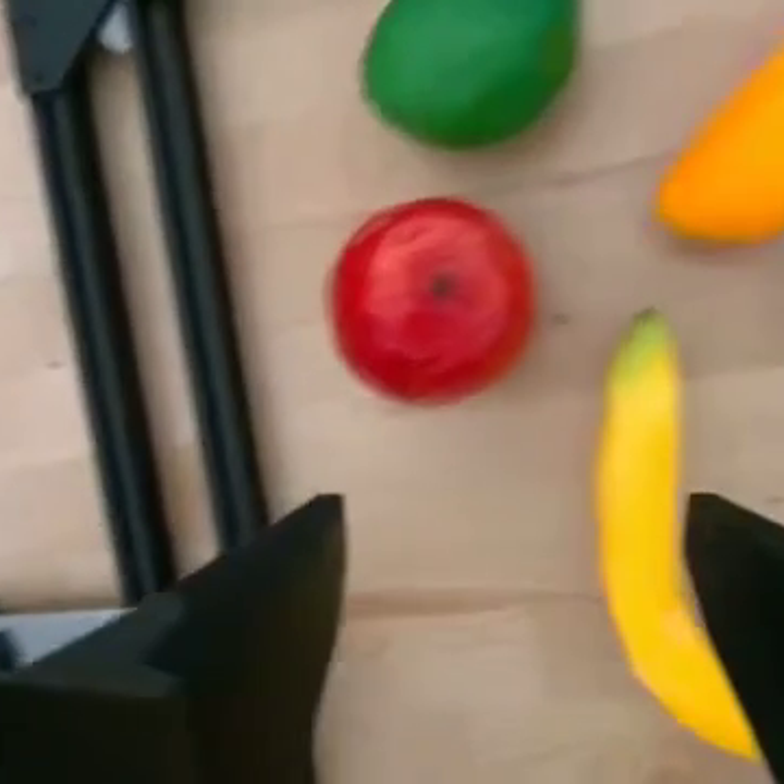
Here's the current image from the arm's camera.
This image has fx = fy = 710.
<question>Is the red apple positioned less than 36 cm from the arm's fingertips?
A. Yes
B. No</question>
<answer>A. Yes</answer>
